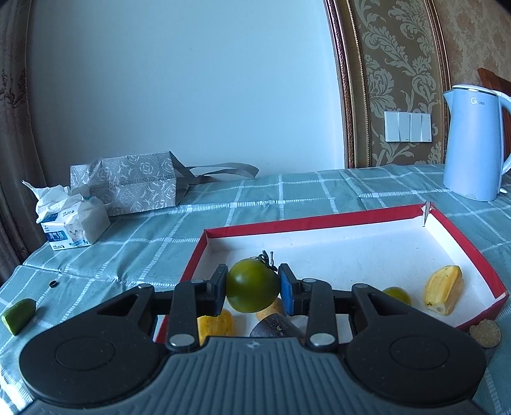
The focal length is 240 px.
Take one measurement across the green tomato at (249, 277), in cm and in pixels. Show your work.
Real size: about 3.2 cm
Edges: (242, 259), (262, 310)
Size in the image = sqrt((262 - 242)^2 + (310 - 259)^2) = 55 px
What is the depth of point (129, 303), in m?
0.08
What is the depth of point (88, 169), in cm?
45.9
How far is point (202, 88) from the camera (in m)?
0.65
